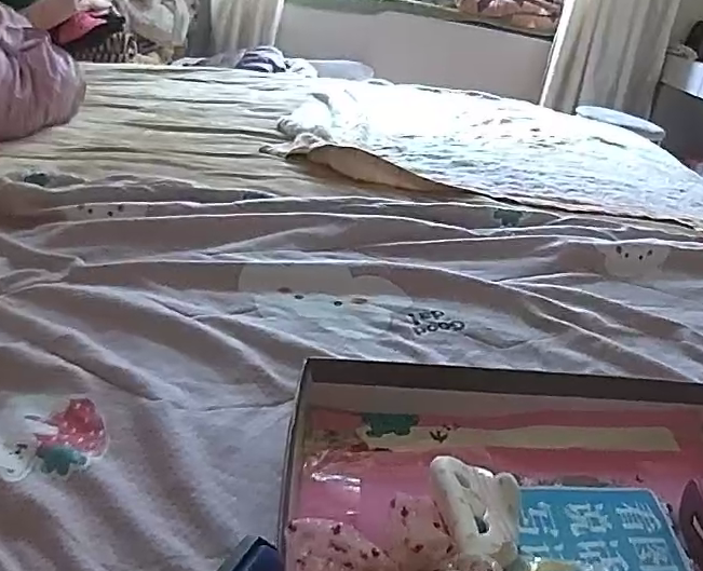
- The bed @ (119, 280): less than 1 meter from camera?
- yes
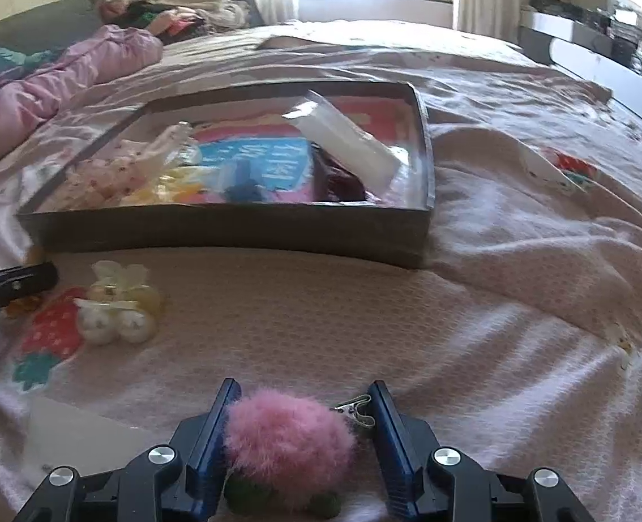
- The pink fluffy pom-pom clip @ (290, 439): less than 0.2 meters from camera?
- yes
